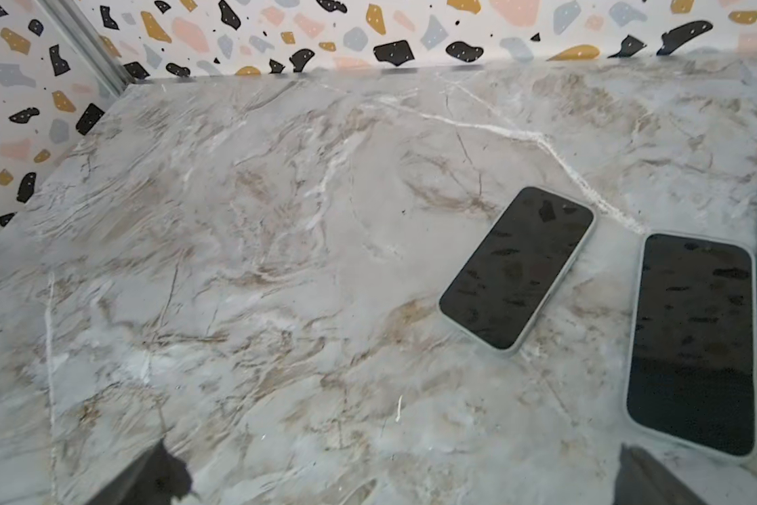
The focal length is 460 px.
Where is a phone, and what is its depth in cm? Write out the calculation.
Pixel: (501, 288)
Edge pixels: (470, 333), (564, 197)
Size in the image = sqrt((564 - 470)**2 + (333 - 197)**2) = 165 px
Real size ~ 14.5 cm
Depth = focal length * real size / size in the image = 460 * 14.5 / 165 = 40.4 cm
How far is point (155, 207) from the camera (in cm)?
56.8
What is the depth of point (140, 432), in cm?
38.8
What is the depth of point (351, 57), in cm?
66.5
